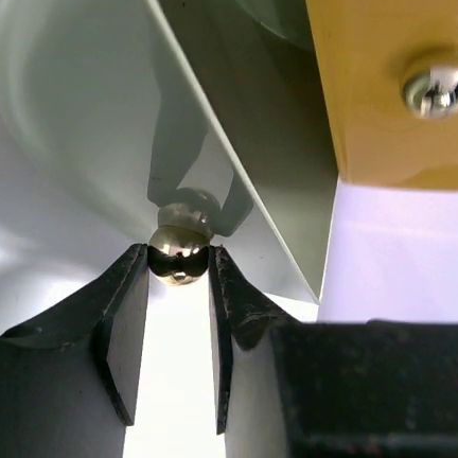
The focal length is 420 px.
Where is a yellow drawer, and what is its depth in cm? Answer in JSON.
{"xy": [384, 6], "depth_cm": 12.4}
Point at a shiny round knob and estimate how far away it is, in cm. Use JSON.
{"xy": [438, 91], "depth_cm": 13.6}
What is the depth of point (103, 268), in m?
0.210
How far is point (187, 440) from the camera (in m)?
0.317
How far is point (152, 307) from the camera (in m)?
0.256
